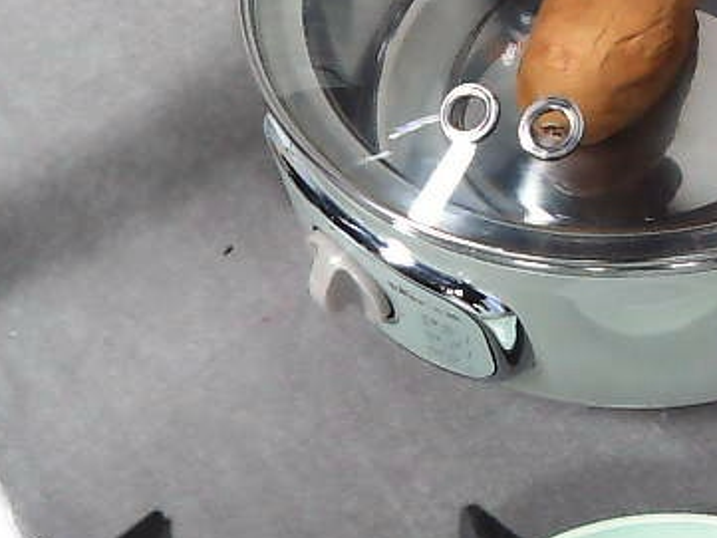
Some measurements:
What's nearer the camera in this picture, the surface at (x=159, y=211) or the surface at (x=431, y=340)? The surface at (x=431, y=340).
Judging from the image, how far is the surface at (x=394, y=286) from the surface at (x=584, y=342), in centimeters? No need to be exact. 6 cm.
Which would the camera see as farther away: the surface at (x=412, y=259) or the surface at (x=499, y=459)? The surface at (x=499, y=459).
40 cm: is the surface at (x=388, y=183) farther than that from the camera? No.
